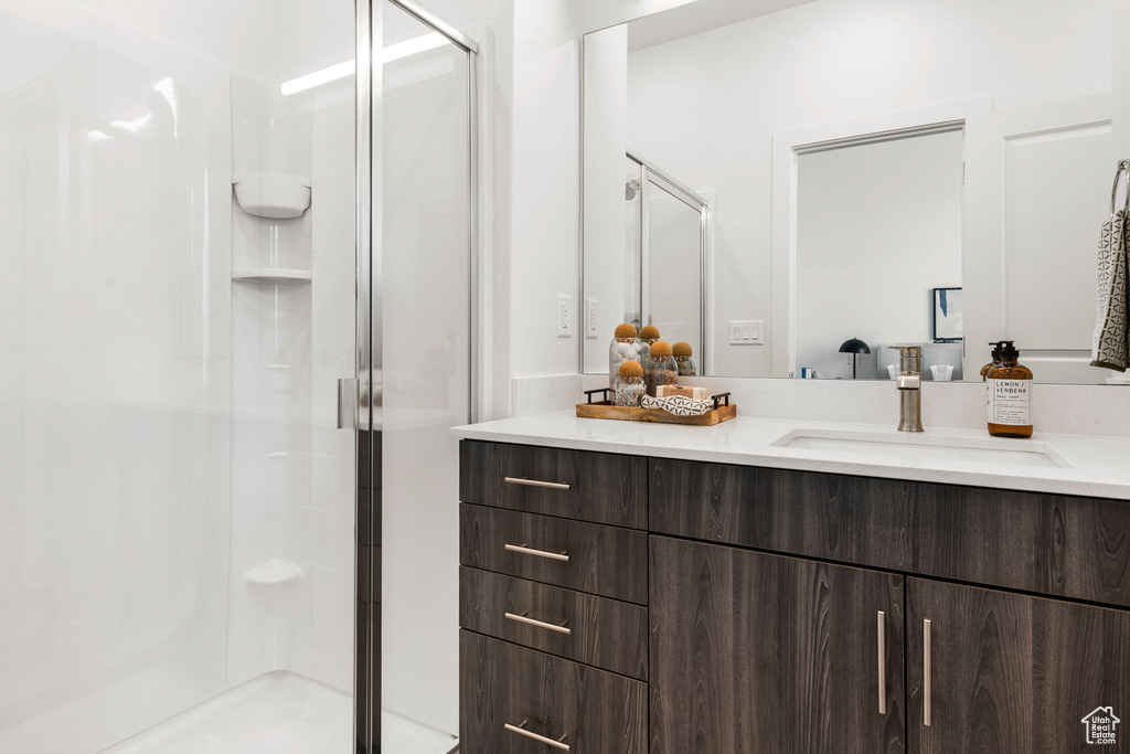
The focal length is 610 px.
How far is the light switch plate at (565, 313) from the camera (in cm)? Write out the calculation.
Edges: (564, 294), (564, 338)
Actual span ~ 13.4 cm
Span in the image = 338 - 294 = 44 px
Depth = focal length * actual span / span in the image = 610 * 13.4 / 44 = 185.8 cm
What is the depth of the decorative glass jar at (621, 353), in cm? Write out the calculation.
Edges: (616, 327), (614, 387)
Actual span ~ 17.3 cm
Span in the image = sqrt((616 - 614)**2 + (387 - 327)**2) = 60 px
Depth = focal length * actual span / span in the image = 610 * 17.3 / 60 = 175.9 cm
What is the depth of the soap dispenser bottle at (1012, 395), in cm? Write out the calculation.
Edges: (1009, 341), (1009, 437)
Actual span ~ 20.5 cm
Span in the image = 437 - 341 = 96 px
Depth = focal length * actual span / span in the image = 610 * 20.5 / 96 = 130.3 cm
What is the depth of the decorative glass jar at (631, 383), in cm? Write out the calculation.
Edges: (629, 359), (629, 406)
Actual span ~ 12.8 cm
Span in the image = 406 - 359 = 47 px
Depth = focal length * actual span / span in the image = 610 * 12.8 / 47 = 166.1 cm
